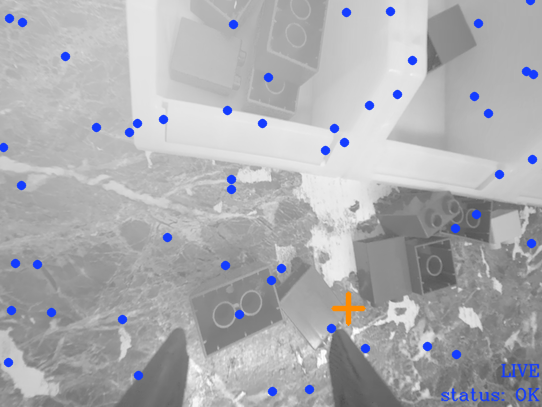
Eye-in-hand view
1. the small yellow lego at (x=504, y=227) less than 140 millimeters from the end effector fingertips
No
